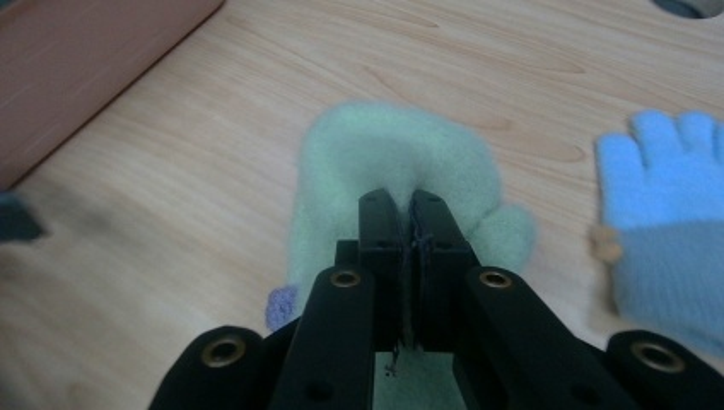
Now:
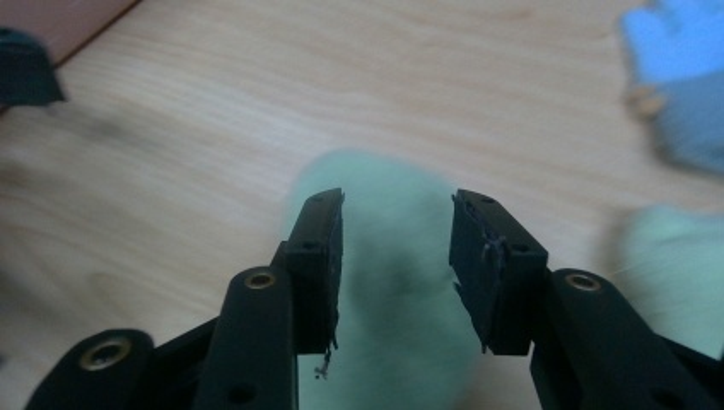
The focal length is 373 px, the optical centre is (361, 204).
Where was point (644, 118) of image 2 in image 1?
[604, 263]
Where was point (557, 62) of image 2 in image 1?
[530, 186]
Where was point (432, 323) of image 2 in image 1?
out of view
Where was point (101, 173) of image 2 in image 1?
[88, 273]
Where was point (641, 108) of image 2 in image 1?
[601, 253]
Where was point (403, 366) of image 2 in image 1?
out of view
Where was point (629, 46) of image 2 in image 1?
[601, 176]
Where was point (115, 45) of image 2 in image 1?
[111, 127]
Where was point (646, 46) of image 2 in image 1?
[615, 182]
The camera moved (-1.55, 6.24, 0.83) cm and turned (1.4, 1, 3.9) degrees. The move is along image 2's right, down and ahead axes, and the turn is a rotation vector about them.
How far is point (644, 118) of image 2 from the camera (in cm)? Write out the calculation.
In image 1: (604, 263)
Lens distortion: small
Without the rotation = (604, 263) rotated by (-1.4, -1, -3.9) degrees = (599, 255)
Disparity in y = 255 − 118 = 137 px
Pixels from centre = 255 − 204 = 51 px
Depth = (focal length × move down − pixels from centre × move ahead) / disparity = (373 × 6.24 − 51 × 0.83) / 137 = (2327.52 − 42.33) / 137 = 2285.19 / 137 = 16.7 cm
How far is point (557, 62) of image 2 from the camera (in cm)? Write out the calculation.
In image 1: (530, 186)
Lens distortion: small
Without the rotation = (530, 186) rotated by (-1.4, -1, -3.9) degrees = (521, 184)
Disparity in y = 184 − 62 = 122 px
Pixels from centre = 184 − 204 = -20 px
Depth = (focal length × move down − pixels from centre × move ahead) / disparity = (373 × 6.24 − (-20) × 0.83) / 122 = (2327.52 − (-16.6)) / 122 = 2344.12 / 122 = 19.2 cm
